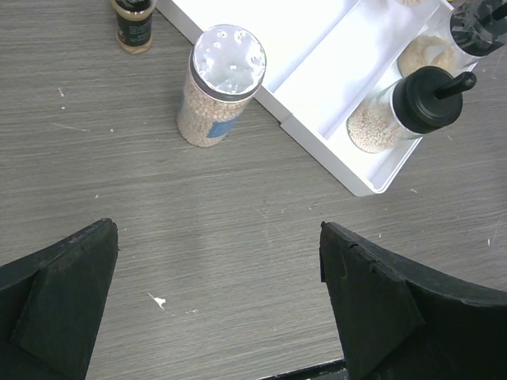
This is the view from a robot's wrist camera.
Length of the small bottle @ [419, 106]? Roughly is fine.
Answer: 15 cm.
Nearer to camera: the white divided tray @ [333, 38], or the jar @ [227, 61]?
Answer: The jar.
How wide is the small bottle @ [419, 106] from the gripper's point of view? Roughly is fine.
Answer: 6 cm.
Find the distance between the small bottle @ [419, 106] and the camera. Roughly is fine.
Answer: 33 cm.
